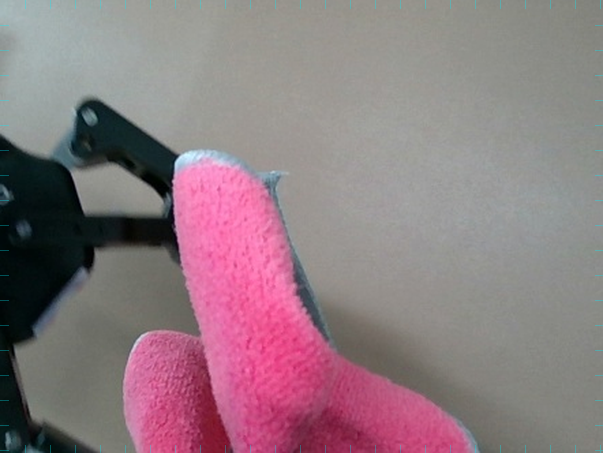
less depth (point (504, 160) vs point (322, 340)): Point (322, 340).
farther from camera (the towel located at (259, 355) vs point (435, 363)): Point (435, 363).
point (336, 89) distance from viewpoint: 47.1 cm.
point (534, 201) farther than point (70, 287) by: 17.5 cm.
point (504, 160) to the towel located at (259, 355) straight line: 32.7 cm.
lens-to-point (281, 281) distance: 14.6 cm.
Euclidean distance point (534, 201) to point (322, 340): 30.6 cm.
